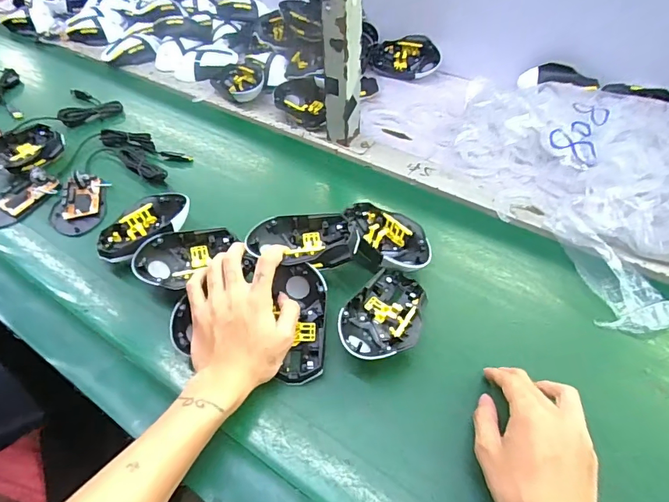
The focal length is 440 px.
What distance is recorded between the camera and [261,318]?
420mm

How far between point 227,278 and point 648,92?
624mm

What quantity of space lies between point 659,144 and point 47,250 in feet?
2.480

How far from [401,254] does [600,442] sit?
0.315 meters

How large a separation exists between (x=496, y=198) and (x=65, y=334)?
1.792 ft

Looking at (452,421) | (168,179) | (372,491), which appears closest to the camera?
(372,491)

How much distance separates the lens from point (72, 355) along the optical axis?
0.458 meters

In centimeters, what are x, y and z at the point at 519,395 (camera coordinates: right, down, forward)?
(15.0, 11.8, 36.6)

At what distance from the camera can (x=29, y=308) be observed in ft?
1.624

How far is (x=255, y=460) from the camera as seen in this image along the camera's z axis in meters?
0.389

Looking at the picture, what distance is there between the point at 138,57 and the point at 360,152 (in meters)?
0.507

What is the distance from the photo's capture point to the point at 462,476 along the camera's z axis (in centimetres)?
39.0

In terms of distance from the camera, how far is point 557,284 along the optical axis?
20.05 inches

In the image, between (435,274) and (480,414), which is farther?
(435,274)

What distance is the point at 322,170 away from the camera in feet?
2.144

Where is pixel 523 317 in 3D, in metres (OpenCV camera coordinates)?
(0.202, 0.072, 0.484)

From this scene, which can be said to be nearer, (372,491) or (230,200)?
(372,491)

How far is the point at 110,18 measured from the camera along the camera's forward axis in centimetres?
93.0

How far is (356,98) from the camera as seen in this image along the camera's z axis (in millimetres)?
618

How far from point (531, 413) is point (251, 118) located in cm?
59.0

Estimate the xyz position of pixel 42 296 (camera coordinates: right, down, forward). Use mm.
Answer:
(-342, 54, 505)

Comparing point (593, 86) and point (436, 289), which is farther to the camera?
point (593, 86)

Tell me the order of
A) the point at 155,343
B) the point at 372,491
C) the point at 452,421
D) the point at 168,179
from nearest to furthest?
the point at 372,491 < the point at 452,421 < the point at 155,343 < the point at 168,179
